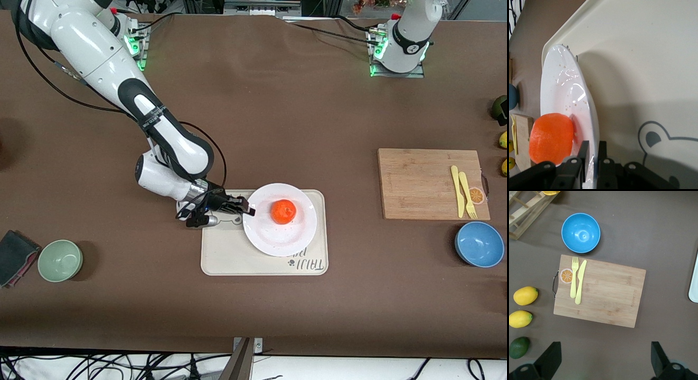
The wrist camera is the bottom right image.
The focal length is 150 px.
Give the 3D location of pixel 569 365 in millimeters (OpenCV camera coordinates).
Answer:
(-145, 342, 658)

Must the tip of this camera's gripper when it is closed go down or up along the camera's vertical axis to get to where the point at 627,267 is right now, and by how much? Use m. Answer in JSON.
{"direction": "up", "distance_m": 0.131}

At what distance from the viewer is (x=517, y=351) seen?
60.7cm

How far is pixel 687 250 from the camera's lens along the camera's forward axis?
570 mm

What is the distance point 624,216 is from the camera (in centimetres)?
57.2

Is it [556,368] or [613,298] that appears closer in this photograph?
[556,368]

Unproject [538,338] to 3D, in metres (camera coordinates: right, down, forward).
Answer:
(-0.270, 0.219, 0.653)

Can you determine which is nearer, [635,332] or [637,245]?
[637,245]

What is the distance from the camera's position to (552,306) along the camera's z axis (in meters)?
0.633

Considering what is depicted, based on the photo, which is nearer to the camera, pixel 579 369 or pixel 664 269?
pixel 664 269

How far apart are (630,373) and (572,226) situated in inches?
25.27

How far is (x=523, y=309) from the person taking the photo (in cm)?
64.3

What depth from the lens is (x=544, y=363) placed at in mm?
119

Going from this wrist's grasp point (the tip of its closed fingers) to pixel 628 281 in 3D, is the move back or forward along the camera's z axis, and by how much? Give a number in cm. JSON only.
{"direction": "forward", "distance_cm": 42.2}

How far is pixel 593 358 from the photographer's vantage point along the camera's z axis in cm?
64.7

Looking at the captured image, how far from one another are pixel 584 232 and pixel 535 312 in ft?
1.232

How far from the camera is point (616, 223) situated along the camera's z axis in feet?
1.894

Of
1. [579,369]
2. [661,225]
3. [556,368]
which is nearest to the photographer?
[556,368]

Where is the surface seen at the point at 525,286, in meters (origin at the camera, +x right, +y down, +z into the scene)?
(-0.309, 0.006, 0.630)

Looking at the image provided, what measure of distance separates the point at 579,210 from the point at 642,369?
0.695 metres

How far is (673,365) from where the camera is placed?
0.101 metres

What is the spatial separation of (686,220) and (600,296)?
44.2cm

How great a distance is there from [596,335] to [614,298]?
0.174 metres

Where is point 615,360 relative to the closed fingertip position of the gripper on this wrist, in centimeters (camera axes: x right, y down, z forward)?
(4.8, 25.5, 47.7)

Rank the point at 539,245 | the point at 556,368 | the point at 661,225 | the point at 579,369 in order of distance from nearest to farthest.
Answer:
the point at 556,368, the point at 661,225, the point at 539,245, the point at 579,369

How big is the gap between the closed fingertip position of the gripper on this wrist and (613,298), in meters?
0.435

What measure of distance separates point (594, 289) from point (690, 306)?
0.395 m
